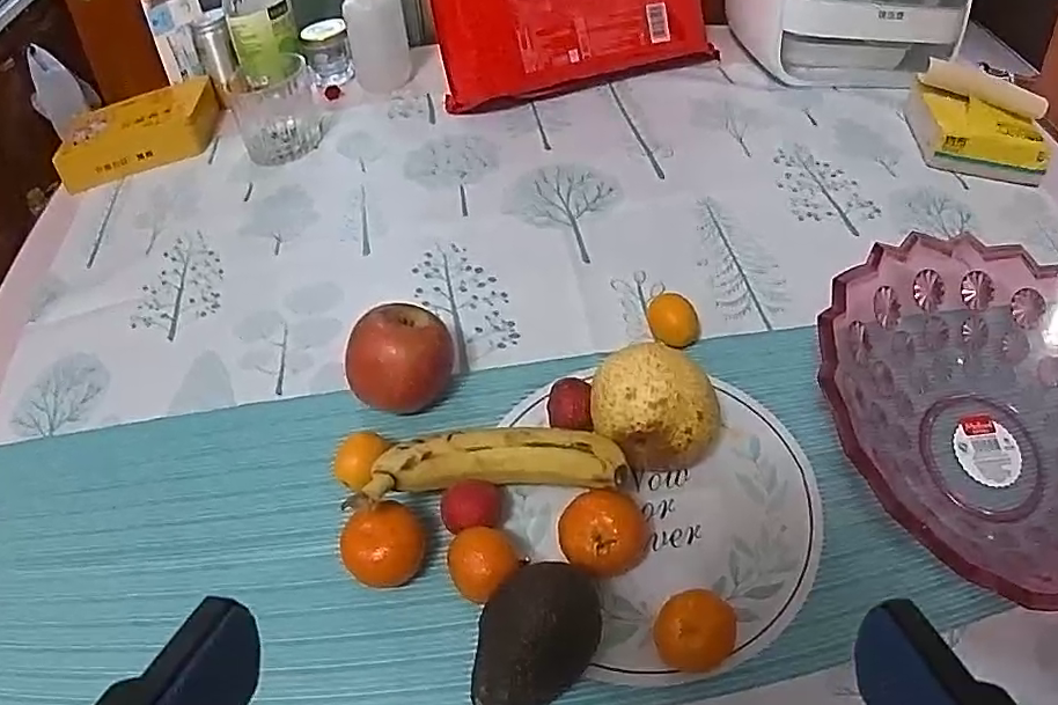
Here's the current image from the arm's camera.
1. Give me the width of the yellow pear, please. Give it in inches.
The yellow pear measures 2.9 inches across.
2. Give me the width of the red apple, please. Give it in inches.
The red apple measures 2.7 inches across.
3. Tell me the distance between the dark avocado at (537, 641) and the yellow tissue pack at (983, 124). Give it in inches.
The distance separating the dark avocado and the yellow tissue pack is roughly 24.0 inches.
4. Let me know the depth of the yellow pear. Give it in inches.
The distance from the camera to the yellow pear is 14.1 inches.
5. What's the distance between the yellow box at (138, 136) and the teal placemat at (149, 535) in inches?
Measured point to point, the yellow box and the teal placemat are 18.2 inches apart.
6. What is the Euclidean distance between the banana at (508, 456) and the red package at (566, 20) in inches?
From the banana to the red package it is 17.9 inches.
